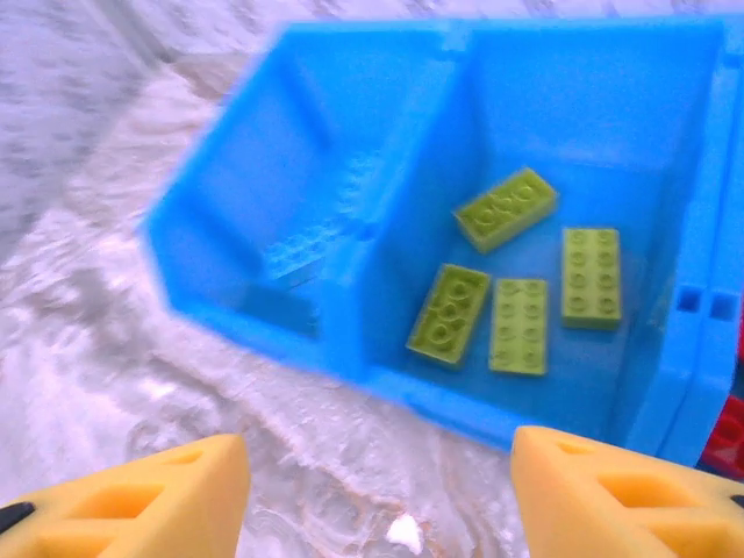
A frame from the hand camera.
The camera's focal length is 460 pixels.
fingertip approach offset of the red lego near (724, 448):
3.6 in.
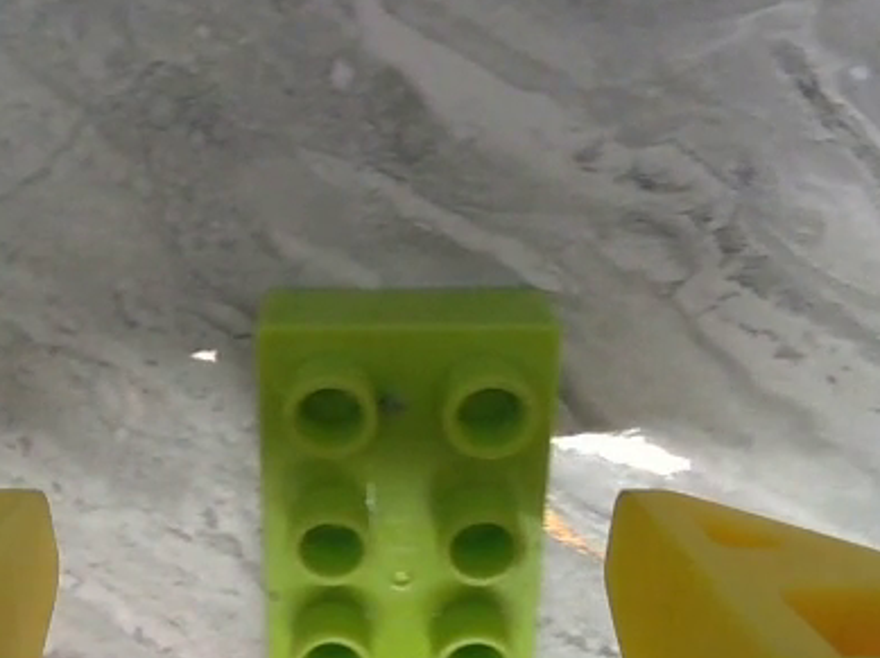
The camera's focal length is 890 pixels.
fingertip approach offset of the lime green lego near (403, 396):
0.3 in.
